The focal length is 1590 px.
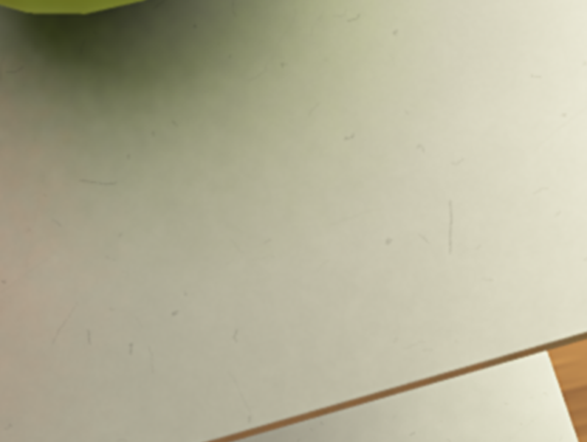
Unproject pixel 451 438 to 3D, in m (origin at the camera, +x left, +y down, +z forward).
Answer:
(-0.054, 0.075, 0.553)

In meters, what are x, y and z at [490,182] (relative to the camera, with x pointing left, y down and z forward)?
(-0.034, -0.007, 0.274)

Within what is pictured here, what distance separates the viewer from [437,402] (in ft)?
1.827

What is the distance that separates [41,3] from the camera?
25.9cm

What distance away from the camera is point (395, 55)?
283 mm

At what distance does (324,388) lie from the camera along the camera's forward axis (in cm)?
26.6

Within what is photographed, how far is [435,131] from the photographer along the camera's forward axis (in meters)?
0.278

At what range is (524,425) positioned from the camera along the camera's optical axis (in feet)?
1.809

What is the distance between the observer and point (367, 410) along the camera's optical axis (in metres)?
0.559

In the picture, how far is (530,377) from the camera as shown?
556mm

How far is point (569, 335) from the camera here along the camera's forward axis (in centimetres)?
26.4
